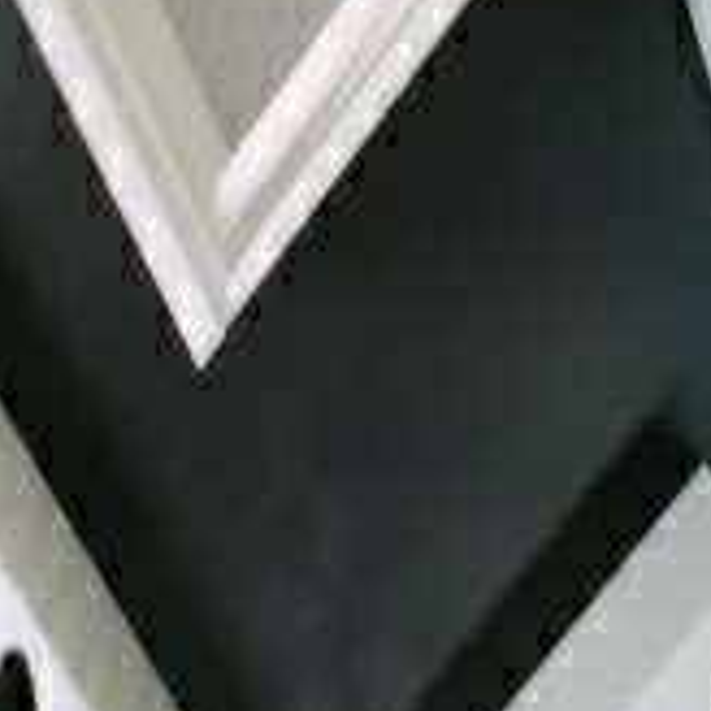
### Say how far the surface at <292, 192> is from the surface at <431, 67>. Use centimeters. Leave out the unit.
6.8

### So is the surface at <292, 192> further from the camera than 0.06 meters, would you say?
yes

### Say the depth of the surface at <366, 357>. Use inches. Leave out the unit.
7.7

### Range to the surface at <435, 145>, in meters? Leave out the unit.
0.188

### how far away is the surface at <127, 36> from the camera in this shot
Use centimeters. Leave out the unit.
13.4

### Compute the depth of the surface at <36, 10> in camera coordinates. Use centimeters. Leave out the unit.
12.0

